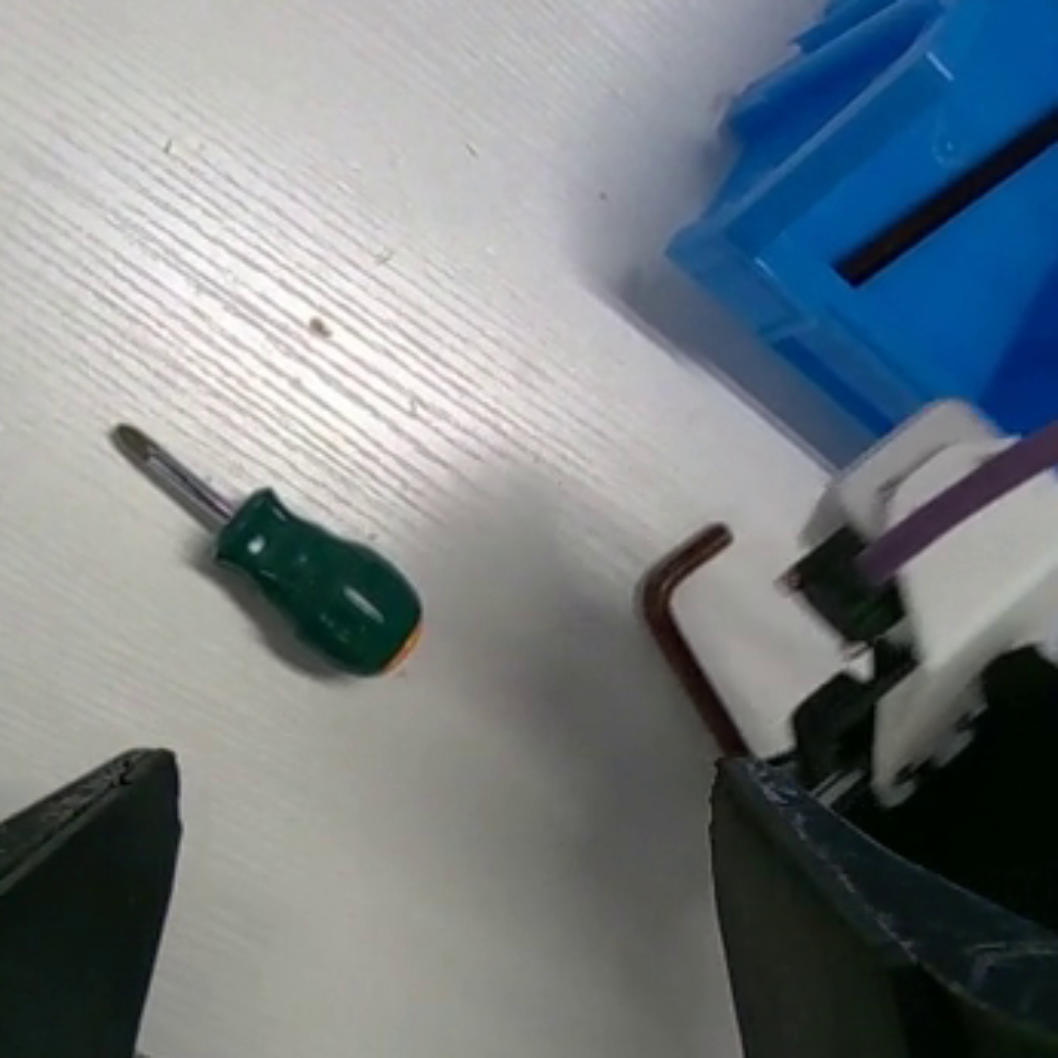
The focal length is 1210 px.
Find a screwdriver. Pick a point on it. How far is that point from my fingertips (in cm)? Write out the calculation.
Where the fingertips would meet: at (439, 782), depth ≈ 14.9 cm
Screwdriver: at (345, 602), depth ≈ 32.9 cm
Ahead = object depth - fingertip depth = 32.9 - 14.9 = 18.0 cm
Right of the fingertips ≈ -3.2 cm
Down from the fingertips ≈ -2.9 cm
Straight-line distance = sqrt(ahead^2 + right^2 + down^2) = sqrt(18.0^2 + (-3.2)^2 + (-2.9)^2) = 18.5 cm
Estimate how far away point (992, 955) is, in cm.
8.4
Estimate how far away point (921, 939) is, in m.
0.087
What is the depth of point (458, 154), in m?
0.358
